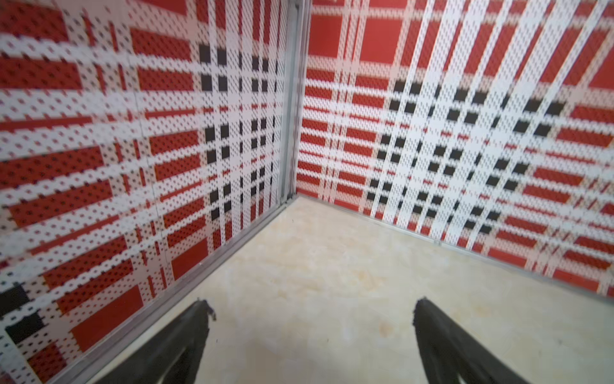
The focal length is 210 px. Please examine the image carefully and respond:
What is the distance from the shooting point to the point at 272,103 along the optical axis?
0.46 meters

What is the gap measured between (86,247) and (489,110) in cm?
62.2

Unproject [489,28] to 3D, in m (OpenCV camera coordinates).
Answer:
(0.295, -0.249, 0.354)

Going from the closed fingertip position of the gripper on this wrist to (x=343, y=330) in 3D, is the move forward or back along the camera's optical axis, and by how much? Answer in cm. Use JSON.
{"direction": "forward", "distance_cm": 17.4}

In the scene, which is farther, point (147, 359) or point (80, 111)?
point (80, 111)

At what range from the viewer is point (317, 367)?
231 mm

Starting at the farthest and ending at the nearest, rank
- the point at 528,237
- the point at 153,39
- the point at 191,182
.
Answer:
the point at 528,237 → the point at 191,182 → the point at 153,39

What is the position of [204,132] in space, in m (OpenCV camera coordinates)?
(-0.159, -0.082, 0.326)

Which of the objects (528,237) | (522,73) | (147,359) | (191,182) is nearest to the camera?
(147,359)

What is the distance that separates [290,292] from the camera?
30.6 cm

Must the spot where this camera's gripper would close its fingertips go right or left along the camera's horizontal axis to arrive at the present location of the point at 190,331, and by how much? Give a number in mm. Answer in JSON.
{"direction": "left", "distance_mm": 46}

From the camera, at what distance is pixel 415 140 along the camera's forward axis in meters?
0.46

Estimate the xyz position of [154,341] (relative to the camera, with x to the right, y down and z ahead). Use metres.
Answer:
(-0.050, 0.046, 0.069)

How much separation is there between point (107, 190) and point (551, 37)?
63.9cm

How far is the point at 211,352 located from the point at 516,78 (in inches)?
22.99

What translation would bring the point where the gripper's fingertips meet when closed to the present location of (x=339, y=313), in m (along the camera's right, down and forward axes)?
(0.039, 0.104, 0.193)

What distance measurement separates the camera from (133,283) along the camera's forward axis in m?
0.29

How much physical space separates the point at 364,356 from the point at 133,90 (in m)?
0.37

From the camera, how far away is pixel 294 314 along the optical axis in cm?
28.0

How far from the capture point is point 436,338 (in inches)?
3.07

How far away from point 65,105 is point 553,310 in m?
0.67

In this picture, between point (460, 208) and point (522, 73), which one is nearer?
point (522, 73)

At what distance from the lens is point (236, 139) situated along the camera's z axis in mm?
394

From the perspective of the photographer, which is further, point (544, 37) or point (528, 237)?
point (528, 237)

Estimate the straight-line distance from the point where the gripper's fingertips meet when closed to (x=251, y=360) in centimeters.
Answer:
18.9

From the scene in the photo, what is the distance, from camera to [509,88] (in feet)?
1.23

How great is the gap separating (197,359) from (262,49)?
0.43 m
